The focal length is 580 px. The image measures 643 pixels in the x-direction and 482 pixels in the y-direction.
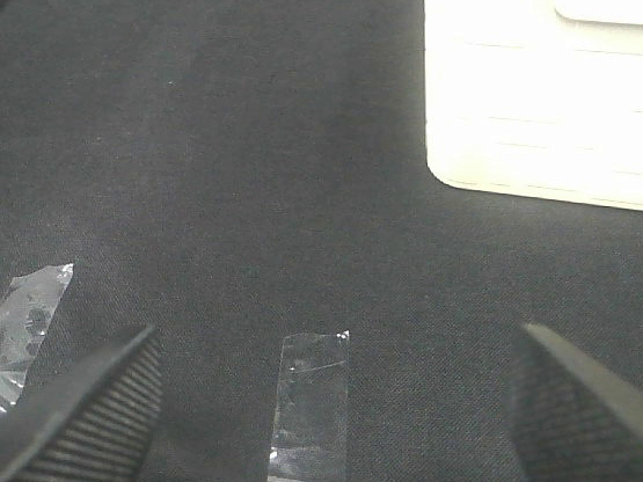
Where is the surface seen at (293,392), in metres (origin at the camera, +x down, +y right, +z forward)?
(0.095, -0.017, 0.372)

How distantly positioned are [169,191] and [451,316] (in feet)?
0.814

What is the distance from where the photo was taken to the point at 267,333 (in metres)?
0.398

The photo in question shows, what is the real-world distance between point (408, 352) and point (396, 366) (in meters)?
0.012

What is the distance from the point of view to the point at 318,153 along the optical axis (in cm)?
49.9

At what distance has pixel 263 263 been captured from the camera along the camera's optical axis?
1.419 feet

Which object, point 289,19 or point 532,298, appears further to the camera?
point 289,19

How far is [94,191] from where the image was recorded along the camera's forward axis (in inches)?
19.16

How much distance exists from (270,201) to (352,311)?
0.399ft

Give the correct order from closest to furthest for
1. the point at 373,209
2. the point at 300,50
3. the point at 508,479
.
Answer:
the point at 508,479
the point at 373,209
the point at 300,50

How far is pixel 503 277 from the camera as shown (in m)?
0.413

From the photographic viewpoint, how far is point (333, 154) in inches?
19.57

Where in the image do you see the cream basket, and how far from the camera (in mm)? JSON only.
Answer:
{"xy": [564, 97], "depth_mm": 363}

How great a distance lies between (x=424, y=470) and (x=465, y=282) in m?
0.133

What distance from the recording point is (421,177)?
0.474 metres

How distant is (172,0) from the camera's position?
65.9 centimetres

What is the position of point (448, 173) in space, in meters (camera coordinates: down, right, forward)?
(-0.054, 0.102, 0.459)

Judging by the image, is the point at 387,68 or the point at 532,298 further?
the point at 387,68
